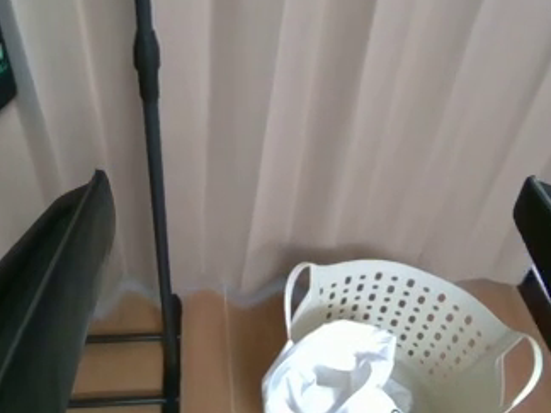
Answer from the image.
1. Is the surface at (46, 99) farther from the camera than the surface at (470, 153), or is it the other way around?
surface at (470, 153)
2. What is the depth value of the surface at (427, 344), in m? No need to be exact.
1.2
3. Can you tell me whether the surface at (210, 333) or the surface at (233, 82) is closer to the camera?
surface at (233, 82)
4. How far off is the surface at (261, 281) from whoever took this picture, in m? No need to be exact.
1.4
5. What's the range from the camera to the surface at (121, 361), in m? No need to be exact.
1.3
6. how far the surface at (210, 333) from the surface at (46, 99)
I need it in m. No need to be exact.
0.7
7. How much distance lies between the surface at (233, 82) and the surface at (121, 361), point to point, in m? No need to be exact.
0.7
